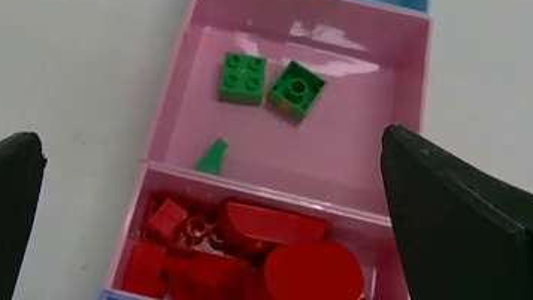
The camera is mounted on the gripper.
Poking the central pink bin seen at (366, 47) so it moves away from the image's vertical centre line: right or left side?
Left.
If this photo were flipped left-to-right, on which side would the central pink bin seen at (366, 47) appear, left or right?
Left.
